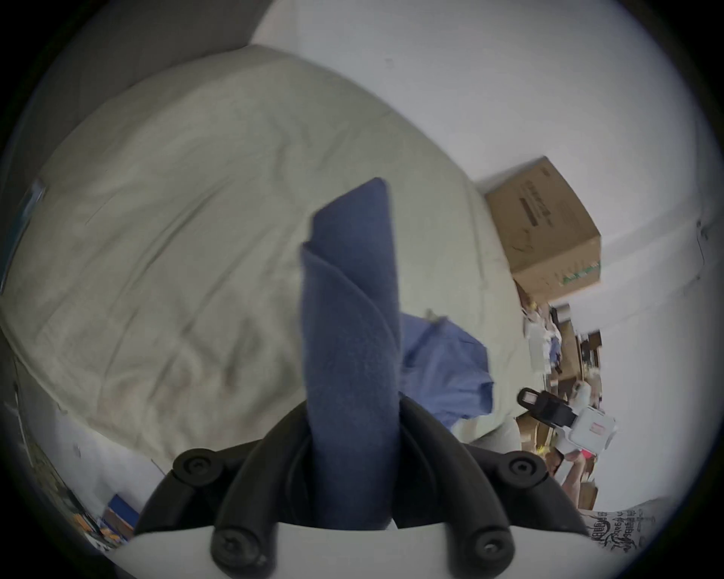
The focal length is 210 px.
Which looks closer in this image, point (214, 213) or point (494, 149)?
point (214, 213)

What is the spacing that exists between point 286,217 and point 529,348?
3.359 feet

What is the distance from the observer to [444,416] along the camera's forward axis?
11.71 inches

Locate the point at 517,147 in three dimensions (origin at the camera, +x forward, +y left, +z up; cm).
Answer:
(77.5, -83.5, 77.0)

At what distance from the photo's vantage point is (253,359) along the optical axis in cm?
18.2

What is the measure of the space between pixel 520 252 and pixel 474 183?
514 millimetres

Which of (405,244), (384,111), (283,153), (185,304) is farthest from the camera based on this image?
(384,111)

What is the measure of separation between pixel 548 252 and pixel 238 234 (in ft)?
3.56

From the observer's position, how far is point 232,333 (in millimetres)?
178

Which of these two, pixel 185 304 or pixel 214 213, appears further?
pixel 214 213

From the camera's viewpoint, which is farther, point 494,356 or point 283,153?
point 494,356

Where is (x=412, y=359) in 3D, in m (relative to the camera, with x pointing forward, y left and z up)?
(0.277, -0.068, -0.094)

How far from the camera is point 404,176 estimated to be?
486 mm

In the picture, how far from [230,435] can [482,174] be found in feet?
4.67

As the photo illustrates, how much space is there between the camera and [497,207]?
1.01 metres

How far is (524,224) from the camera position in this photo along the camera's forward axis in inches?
32.93

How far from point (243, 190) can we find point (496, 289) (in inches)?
28.89

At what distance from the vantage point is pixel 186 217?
0.17 metres

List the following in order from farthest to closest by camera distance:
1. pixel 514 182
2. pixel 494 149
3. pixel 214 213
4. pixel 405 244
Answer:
pixel 514 182, pixel 494 149, pixel 405 244, pixel 214 213

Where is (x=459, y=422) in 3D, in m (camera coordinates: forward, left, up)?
(0.331, -0.185, -0.252)

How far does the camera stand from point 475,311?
472mm

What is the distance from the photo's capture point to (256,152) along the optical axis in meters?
0.25

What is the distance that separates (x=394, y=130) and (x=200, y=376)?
80.8 centimetres
